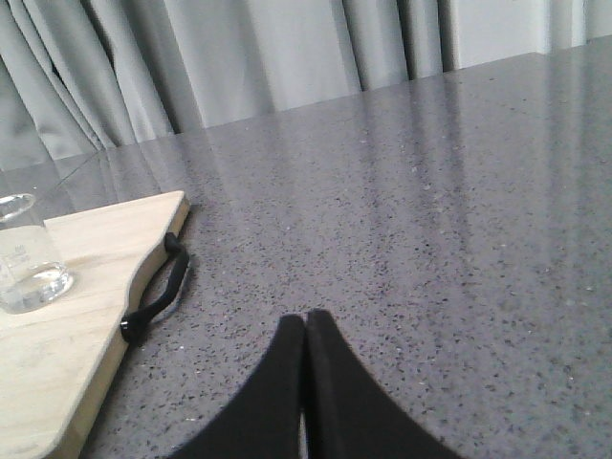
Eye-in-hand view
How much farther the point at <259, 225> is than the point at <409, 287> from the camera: 110 millimetres.
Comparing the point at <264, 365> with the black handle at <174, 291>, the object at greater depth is the black handle at <174, 291>.
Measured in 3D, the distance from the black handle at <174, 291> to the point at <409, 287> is 141 millimetres.
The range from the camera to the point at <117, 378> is 241 millimetres.
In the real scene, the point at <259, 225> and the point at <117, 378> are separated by 157 millimetres, point to point.
